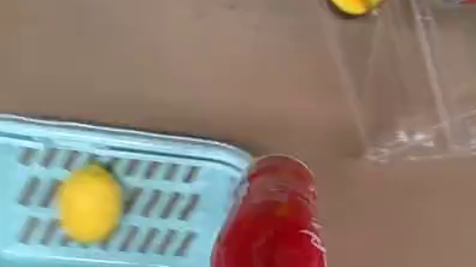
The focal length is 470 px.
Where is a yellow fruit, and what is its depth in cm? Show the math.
Position in the image: (90, 193)
Edge pixels: (85, 168), (95, 242)
Size in the image = sqrt((95 - 85)**2 + (242 - 168)**2) = 75 px
Real size ~ 7.9 cm
Distance = focal length * real size / size in the image = 470 * 7.9 / 75 = 49.5 cm
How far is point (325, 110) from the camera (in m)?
0.539
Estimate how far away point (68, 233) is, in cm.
48.4
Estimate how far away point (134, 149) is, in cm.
34.7
